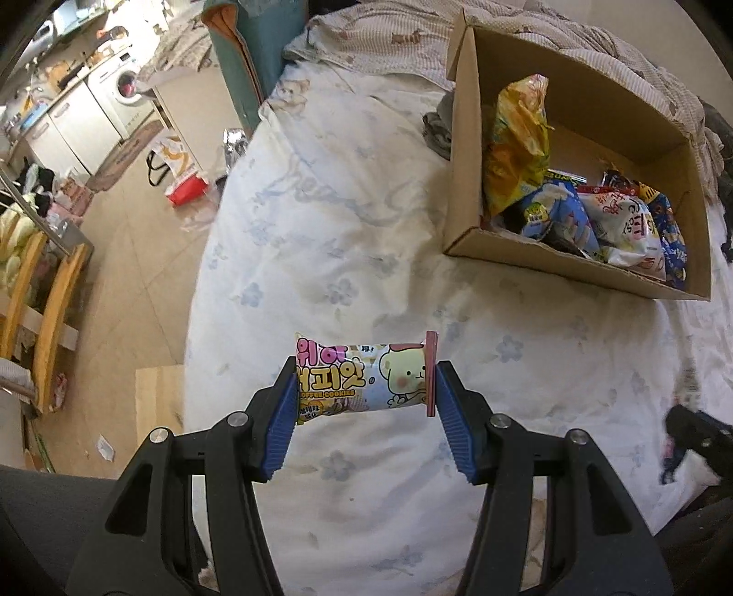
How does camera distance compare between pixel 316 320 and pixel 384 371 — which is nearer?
pixel 384 371

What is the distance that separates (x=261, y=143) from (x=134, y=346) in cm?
85.5

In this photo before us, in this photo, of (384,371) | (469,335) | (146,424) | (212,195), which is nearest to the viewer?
(384,371)

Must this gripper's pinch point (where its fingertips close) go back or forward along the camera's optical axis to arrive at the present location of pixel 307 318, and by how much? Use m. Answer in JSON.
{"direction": "forward", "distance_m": 0.074}

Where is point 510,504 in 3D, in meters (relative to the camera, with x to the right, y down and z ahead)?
(0.032, 0.048, 0.044)

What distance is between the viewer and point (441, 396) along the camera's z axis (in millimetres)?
104

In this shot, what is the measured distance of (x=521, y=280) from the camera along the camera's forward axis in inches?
8.44

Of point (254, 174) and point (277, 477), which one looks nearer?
point (277, 477)

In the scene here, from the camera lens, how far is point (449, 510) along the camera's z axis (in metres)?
0.14

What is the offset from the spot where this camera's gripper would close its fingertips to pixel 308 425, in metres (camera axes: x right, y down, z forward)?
(-0.040, 0.054, 0.043)

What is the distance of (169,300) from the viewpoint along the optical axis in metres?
0.77

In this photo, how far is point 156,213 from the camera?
0.94 meters

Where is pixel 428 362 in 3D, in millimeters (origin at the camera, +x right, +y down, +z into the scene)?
(26, 30, 119)

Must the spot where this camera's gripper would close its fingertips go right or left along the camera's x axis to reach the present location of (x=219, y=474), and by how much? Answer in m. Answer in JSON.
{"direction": "left", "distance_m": 0.037}

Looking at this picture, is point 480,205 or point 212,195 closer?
point 480,205

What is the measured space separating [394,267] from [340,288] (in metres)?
0.04

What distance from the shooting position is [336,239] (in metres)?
0.23

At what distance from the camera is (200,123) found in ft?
2.01

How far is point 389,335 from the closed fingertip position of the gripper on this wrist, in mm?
66

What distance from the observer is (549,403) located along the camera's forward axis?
170 mm

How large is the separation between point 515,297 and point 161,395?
2.280 feet

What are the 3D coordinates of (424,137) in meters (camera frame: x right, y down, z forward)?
(0.068, -0.187, 0.297)

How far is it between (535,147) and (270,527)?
302mm

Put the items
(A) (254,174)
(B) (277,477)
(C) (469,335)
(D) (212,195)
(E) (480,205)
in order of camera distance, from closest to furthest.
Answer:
(E) (480,205) < (B) (277,477) < (C) (469,335) < (A) (254,174) < (D) (212,195)

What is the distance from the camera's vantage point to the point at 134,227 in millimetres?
931

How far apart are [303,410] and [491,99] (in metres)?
0.32

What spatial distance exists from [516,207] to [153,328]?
1007 mm
